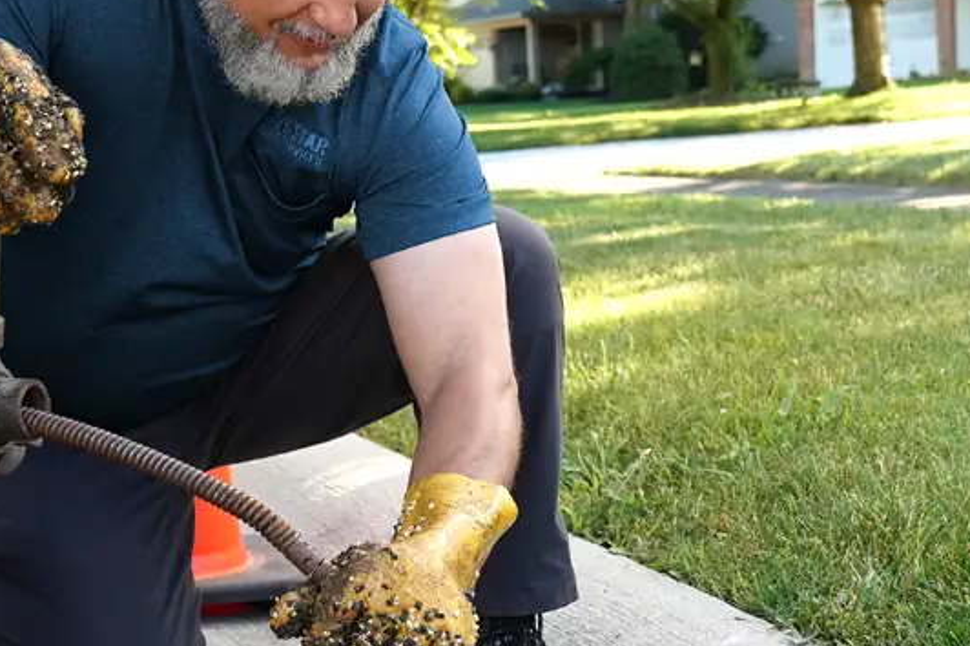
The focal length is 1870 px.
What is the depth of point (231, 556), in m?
3.566
